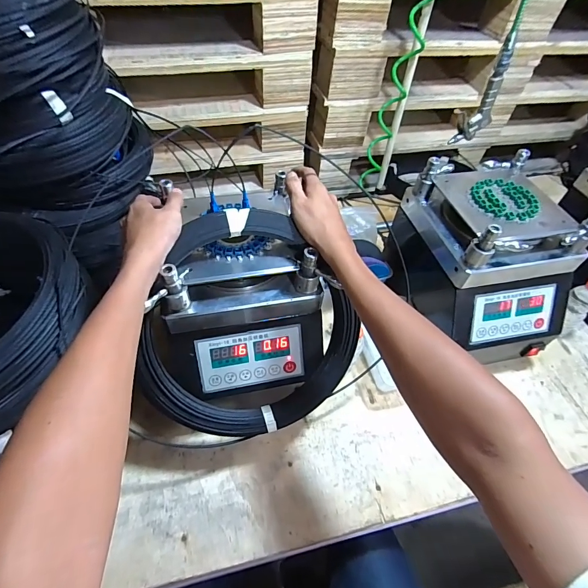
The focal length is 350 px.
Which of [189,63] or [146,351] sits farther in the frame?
[189,63]

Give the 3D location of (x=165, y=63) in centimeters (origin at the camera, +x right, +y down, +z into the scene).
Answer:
(-27.7, -49.7, 74.2)

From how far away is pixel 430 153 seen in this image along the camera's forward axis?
1.103 meters

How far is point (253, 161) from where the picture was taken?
98.5 cm

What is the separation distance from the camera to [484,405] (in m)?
0.280

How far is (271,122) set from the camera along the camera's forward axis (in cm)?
90.5

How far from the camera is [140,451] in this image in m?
0.555

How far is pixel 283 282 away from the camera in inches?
18.96

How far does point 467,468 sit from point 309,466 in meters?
0.337

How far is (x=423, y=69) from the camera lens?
3.203ft

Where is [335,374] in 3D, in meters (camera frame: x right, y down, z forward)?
(0.060, 0.118, 0.512)

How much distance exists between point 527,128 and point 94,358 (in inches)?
50.70

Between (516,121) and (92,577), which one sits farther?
(516,121)

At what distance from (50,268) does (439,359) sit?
0.437 meters

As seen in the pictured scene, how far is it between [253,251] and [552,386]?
0.631m

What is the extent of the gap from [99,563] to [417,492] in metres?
0.485

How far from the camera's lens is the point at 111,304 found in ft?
1.020

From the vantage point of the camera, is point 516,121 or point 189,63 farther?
point 516,121

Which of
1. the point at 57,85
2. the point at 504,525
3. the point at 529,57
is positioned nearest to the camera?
the point at 504,525

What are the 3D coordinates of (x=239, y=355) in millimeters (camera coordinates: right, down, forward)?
(-80, 89, 503)

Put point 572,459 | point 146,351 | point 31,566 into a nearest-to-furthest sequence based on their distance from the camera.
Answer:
point 31,566
point 146,351
point 572,459

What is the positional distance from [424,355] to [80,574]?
0.286m

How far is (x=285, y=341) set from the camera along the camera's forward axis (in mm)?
519
